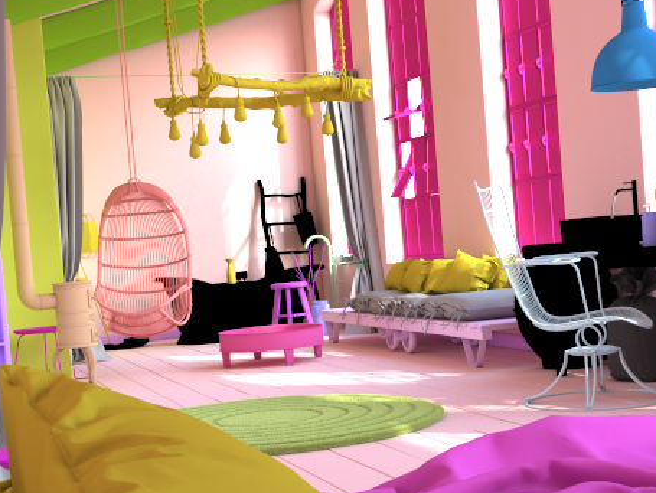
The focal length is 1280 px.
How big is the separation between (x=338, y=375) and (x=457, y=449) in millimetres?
6270

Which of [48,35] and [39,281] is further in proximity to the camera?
[48,35]

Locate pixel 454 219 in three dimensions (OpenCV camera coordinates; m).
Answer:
(1.11, -0.23, 11.25)

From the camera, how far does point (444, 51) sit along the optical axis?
36.7ft

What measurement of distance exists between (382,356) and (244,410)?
3.29m

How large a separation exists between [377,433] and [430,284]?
4417 mm

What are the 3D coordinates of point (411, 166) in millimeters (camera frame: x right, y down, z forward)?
(822, -786, 12668)

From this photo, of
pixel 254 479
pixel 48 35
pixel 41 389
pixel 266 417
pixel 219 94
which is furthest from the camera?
pixel 219 94

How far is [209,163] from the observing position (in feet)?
48.4

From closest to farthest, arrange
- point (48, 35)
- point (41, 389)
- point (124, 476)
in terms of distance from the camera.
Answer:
point (124, 476) < point (41, 389) < point (48, 35)

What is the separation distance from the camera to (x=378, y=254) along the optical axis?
13.1 m

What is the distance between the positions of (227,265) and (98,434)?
43.4 ft

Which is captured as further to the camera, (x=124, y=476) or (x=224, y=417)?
(x=224, y=417)

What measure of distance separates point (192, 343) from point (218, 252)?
1657 mm

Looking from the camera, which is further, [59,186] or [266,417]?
[59,186]

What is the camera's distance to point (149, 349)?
13264 millimetres

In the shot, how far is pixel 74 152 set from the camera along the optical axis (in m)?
12.5

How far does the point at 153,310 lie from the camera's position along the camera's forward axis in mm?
10328

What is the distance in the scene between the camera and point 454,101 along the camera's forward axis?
36.3 feet

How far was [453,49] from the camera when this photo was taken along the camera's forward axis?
36.1ft

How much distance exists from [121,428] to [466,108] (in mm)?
9439

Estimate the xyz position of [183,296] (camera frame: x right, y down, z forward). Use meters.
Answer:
(-1.23, 0.43, 10.91)

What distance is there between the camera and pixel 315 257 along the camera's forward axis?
1510 cm
